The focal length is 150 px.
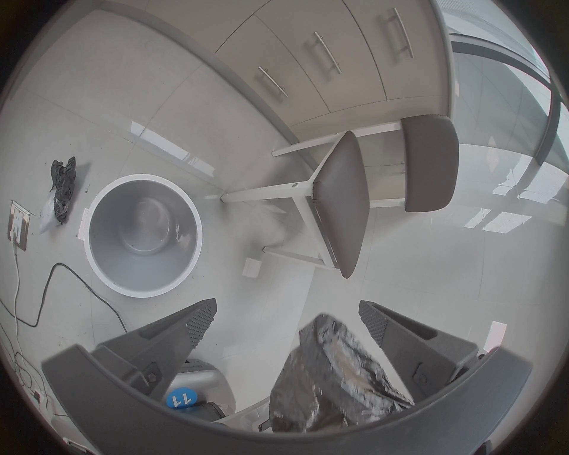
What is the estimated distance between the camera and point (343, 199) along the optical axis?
1.130 feet

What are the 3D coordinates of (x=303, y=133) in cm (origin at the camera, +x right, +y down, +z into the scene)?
(9.4, -45.9, 67.3)

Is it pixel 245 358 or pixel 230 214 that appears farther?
pixel 245 358

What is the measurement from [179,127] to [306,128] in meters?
0.533

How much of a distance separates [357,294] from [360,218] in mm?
730

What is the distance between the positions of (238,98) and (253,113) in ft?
0.323

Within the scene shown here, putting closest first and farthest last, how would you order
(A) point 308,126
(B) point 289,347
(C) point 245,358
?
(A) point 308,126, (C) point 245,358, (B) point 289,347

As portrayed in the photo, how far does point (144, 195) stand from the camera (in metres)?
0.352

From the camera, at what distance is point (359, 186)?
46.1cm

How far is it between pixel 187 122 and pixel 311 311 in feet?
4.474

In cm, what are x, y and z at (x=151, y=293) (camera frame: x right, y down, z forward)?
(-25.8, 12.7, 22.7)

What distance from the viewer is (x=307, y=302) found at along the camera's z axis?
1.156 m

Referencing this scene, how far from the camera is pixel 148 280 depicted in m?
0.255

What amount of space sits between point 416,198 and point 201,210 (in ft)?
2.754

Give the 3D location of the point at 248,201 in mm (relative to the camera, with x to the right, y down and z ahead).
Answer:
(-163, -118, 682)

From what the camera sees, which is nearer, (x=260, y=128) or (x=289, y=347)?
(x=260, y=128)

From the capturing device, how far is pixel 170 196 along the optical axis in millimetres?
280

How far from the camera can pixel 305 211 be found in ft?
1.221

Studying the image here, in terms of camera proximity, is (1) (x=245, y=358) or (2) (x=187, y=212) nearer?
(2) (x=187, y=212)

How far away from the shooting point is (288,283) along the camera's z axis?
0.971 metres

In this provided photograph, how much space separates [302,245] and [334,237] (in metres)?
0.706

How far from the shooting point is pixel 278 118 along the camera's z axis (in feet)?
2.174

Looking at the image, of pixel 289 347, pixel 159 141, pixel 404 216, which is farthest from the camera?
pixel 289 347
